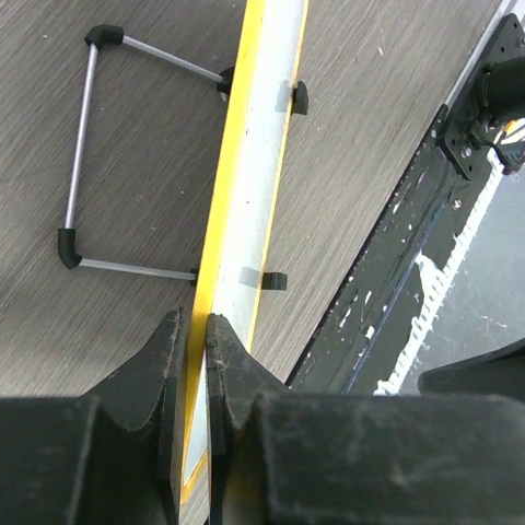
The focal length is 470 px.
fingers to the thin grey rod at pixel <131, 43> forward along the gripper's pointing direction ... 0.234m
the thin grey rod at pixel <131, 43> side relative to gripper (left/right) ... left
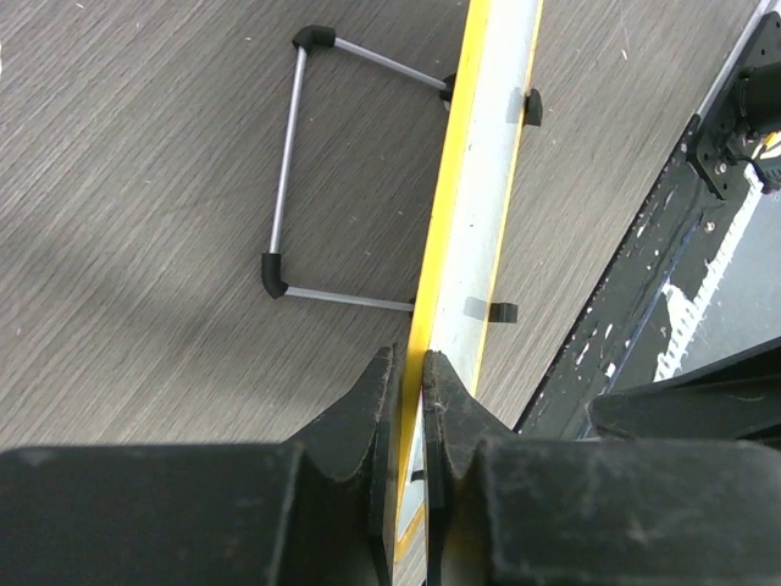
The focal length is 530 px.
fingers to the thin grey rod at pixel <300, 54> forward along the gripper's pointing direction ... 0.218m
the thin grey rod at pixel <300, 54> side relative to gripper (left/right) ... left
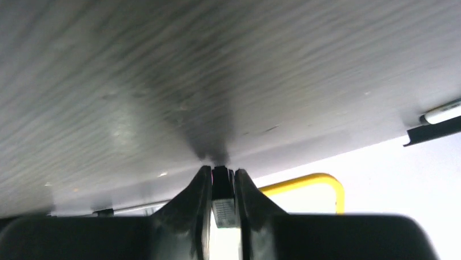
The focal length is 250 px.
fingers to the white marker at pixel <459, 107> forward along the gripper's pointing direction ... 0.045m
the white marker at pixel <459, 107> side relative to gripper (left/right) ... right
